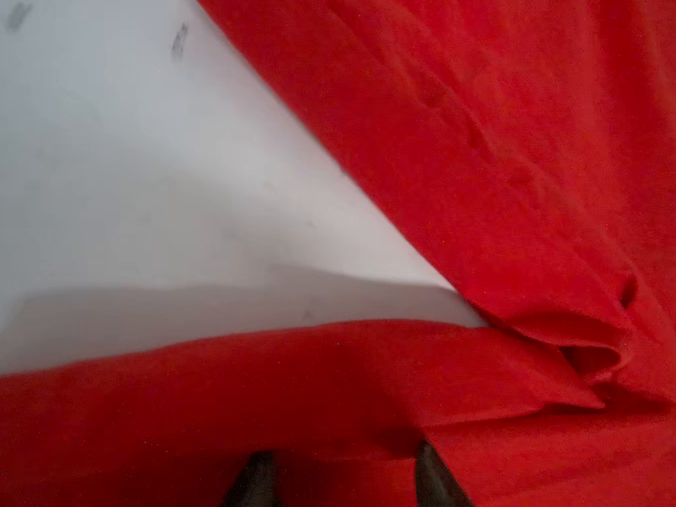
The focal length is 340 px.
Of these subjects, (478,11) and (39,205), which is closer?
(39,205)

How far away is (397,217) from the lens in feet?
0.41

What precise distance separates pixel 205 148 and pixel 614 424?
0.18 m

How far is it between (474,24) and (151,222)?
0.502ft

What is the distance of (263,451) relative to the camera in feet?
0.29

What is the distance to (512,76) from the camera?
0.16m

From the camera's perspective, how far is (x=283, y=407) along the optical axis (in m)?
0.09

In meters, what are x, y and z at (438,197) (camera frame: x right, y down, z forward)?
(0.037, -0.019, 0.124)

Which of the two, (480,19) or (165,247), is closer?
(165,247)

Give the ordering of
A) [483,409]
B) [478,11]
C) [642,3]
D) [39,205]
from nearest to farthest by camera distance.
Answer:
[39,205] < [483,409] < [478,11] < [642,3]

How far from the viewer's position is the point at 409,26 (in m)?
0.13

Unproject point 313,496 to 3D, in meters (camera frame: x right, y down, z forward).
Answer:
(-0.007, 0.066, 0.096)

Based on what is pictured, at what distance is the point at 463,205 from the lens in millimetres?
125

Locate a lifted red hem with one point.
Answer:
(227,383)

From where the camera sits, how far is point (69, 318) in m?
0.09

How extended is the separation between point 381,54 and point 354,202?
0.172ft

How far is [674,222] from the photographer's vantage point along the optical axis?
0.18 m

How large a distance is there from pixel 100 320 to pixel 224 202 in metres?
0.04
